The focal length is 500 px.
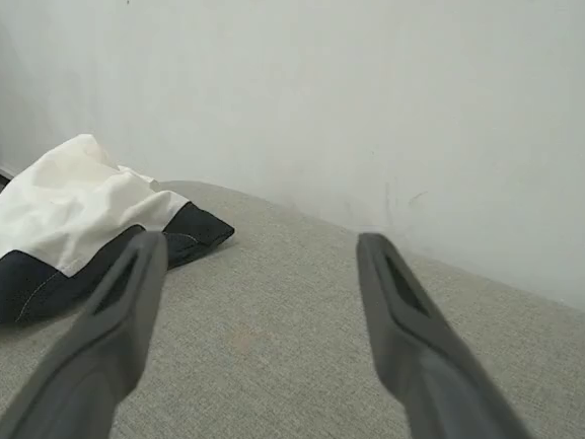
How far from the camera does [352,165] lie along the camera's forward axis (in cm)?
62.7

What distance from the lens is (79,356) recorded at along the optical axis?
7.7cm

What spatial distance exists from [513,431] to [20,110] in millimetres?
1453

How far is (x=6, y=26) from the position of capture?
1.16 m

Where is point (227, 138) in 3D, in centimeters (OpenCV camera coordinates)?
(-10.2, -12.6, 76.6)

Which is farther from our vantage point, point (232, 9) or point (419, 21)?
point (232, 9)

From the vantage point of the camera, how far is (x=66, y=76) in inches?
40.81

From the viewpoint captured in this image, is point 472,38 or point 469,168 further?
point 469,168

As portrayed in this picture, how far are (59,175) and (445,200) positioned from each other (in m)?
0.40

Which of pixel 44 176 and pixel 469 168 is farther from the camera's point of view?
pixel 469 168

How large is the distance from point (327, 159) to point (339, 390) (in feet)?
1.31

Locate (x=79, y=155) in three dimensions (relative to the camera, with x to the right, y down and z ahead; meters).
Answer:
(-0.212, -0.063, 0.482)

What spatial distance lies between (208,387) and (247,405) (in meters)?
0.03

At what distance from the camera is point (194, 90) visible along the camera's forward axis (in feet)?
2.55

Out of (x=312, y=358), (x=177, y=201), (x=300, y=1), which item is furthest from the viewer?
(x=300, y=1)

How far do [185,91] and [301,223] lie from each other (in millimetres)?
383

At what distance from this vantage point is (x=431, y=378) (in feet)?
0.26

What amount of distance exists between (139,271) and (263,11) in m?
0.60

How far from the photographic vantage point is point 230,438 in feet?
0.86

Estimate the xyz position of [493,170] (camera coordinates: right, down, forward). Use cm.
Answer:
(20.1, -4.9, 51.3)

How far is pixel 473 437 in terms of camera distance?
0.07 meters

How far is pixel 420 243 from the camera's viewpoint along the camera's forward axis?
600 millimetres

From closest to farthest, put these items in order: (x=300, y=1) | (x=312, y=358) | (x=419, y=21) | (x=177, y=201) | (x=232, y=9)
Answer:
1. (x=312, y=358)
2. (x=177, y=201)
3. (x=419, y=21)
4. (x=300, y=1)
5. (x=232, y=9)
